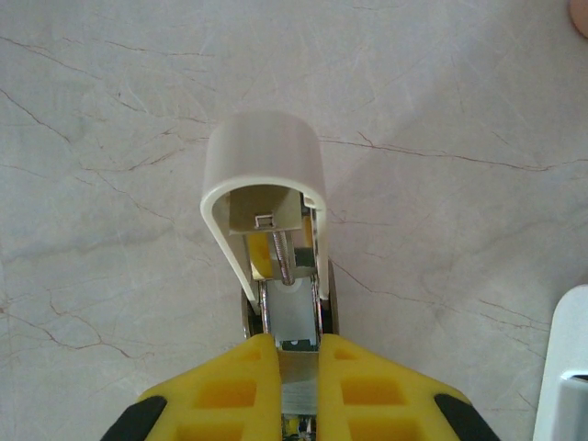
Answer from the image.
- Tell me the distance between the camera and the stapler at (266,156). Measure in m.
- 0.059 m
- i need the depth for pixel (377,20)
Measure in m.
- 0.134 m
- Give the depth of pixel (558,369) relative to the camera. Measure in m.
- 0.110 m
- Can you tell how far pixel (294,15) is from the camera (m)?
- 0.137 m
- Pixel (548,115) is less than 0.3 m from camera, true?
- yes
